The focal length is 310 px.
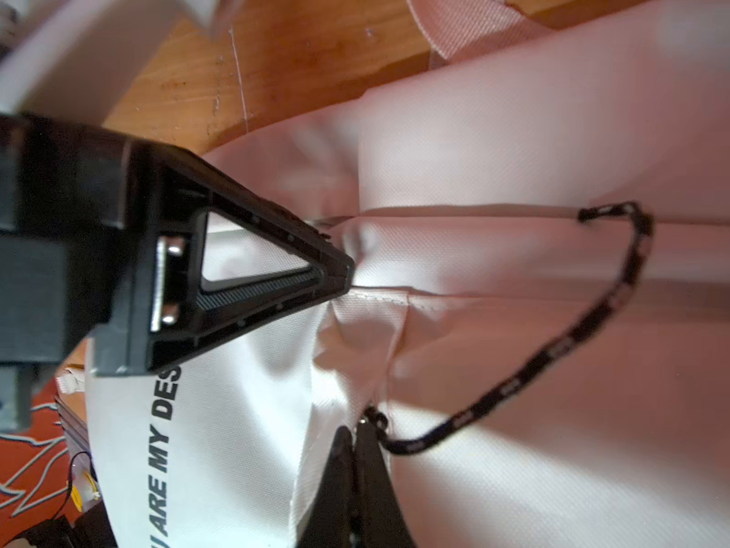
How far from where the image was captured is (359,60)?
0.494ft

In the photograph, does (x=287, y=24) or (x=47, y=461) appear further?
(x=47, y=461)

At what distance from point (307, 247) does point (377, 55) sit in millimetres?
92

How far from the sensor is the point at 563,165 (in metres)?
0.107

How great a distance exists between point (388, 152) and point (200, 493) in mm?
193

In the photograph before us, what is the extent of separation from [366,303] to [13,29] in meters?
0.139

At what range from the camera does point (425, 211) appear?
136mm

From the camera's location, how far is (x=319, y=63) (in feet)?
0.542

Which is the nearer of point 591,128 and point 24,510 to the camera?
point 591,128

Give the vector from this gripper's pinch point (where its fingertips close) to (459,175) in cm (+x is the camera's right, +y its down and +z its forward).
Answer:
(4.0, -8.6, 2.8)

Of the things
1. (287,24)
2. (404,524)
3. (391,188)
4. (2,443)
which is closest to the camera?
(404,524)

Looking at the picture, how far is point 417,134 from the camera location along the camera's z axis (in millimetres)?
130

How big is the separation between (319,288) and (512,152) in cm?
9.5

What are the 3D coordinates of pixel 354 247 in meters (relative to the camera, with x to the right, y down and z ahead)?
(-0.005, -0.012, 0.153)

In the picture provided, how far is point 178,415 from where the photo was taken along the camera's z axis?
0.171 m

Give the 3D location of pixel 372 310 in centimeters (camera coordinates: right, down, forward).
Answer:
(0.3, 1.6, 15.0)

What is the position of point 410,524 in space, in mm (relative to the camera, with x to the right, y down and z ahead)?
(18, 95, 127)

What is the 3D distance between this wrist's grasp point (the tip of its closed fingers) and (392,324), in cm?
5.8

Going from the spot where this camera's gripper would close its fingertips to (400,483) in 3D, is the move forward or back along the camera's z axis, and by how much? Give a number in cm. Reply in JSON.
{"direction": "forward", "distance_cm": 3.4}

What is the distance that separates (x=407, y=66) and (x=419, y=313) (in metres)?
0.104

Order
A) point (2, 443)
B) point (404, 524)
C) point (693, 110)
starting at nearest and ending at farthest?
1. point (404, 524)
2. point (693, 110)
3. point (2, 443)

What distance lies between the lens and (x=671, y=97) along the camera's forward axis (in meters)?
0.097

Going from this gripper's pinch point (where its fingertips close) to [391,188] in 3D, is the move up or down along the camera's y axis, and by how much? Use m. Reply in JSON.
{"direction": "up", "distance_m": 0.086}

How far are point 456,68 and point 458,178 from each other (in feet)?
0.133

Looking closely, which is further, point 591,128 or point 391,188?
point 391,188

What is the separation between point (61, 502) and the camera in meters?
0.624

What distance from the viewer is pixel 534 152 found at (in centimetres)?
11.1
